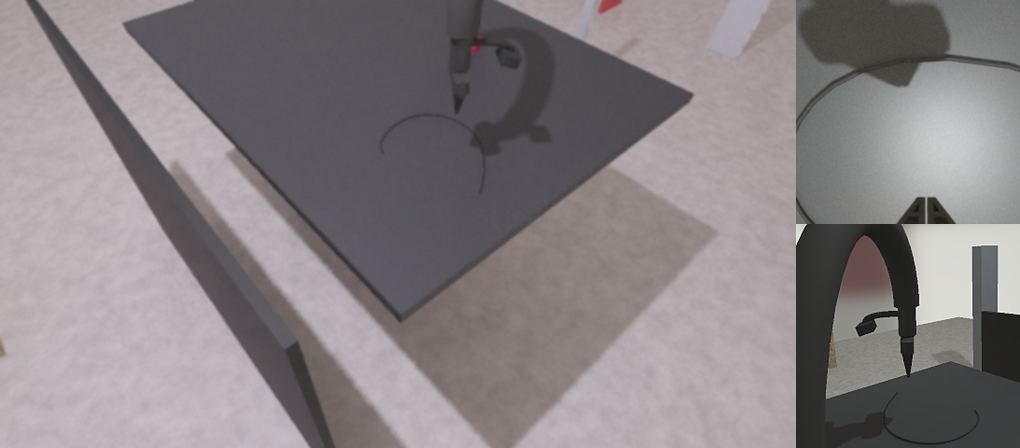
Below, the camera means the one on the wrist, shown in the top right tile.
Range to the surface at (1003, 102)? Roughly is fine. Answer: Looks like 22cm.
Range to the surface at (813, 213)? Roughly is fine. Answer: Looks like 26cm.
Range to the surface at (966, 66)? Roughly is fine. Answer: Looks like 21cm.
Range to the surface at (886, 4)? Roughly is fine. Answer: Looks like 20cm.
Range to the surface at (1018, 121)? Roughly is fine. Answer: Looks like 23cm.
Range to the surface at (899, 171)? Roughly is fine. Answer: Looks like 24cm.
